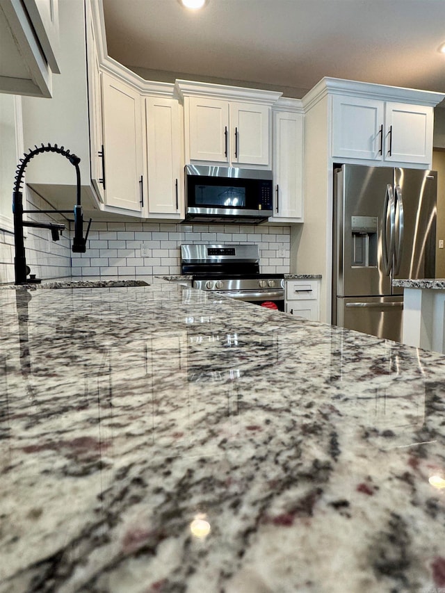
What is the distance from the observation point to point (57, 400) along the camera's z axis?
0.23 metres

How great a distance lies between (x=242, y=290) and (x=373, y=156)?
1.51 metres

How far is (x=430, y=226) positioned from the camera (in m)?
2.83

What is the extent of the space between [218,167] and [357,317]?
1.60m

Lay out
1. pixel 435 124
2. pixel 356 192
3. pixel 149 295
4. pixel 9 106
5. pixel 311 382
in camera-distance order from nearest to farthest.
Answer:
pixel 311 382 → pixel 149 295 → pixel 9 106 → pixel 356 192 → pixel 435 124

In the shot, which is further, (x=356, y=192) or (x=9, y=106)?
(x=356, y=192)

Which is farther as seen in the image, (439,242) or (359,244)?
(439,242)

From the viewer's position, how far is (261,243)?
3393mm

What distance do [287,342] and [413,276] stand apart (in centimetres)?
282

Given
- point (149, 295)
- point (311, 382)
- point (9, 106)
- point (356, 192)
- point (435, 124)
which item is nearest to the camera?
point (311, 382)

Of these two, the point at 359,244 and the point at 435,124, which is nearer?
the point at 359,244

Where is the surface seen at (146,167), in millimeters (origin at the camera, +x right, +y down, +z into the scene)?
(-596, -1012, 2809)

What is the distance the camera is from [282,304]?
2824 mm

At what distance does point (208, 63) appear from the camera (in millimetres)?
2943

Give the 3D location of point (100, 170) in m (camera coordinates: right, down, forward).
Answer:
(-0.78, -0.80, 2.29)

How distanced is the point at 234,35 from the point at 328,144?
3.40 feet

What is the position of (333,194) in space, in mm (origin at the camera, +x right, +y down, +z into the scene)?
(854, -787, 2764)

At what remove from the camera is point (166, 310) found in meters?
0.64

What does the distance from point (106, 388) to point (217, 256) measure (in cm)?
297

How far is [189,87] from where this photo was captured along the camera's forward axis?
2727mm

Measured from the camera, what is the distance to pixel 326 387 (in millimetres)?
250

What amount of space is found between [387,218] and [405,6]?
4.41ft

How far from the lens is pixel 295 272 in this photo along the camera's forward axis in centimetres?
335
